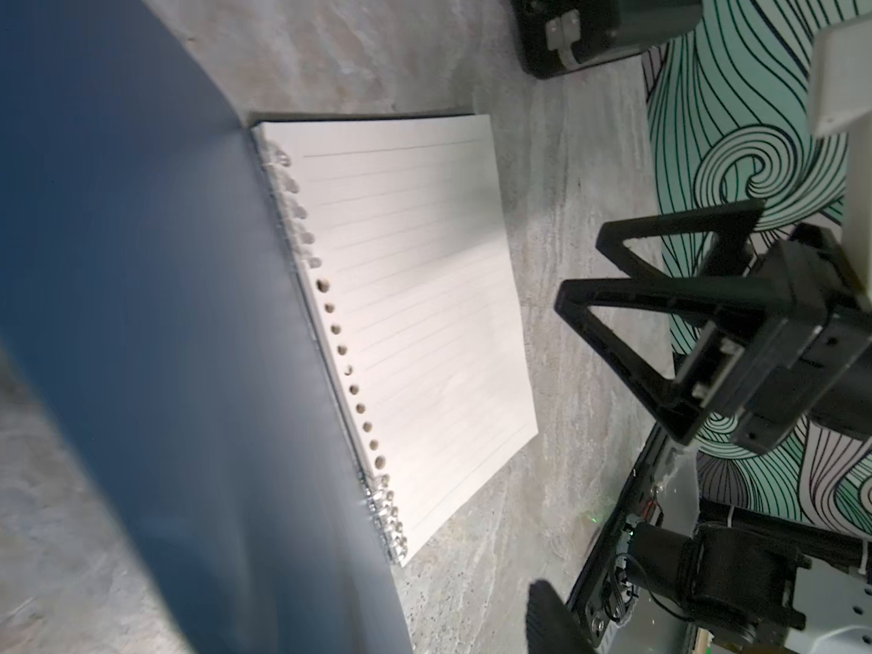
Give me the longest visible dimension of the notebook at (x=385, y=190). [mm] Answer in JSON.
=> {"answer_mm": 211}
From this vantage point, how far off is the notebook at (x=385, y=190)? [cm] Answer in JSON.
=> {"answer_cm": 20.2}
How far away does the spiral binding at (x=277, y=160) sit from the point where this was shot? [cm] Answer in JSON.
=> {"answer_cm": 16.5}
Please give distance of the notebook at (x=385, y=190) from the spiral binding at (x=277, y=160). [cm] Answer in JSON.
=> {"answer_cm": 5.4}
